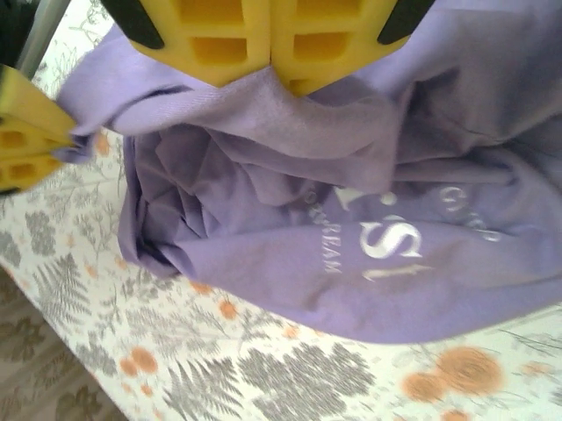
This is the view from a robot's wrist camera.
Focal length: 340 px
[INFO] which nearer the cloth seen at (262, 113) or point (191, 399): the cloth seen at (262, 113)
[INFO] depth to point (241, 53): 7.1 cm
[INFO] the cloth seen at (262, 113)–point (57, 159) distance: 13.5 cm
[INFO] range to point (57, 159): 16.8 cm
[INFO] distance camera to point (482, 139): 16.5 cm
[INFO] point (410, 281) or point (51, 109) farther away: point (410, 281)
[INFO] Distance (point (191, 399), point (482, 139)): 42.5 cm
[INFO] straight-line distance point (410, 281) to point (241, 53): 19.1 cm
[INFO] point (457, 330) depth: 23.4 cm
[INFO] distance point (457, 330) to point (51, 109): 27.6 cm
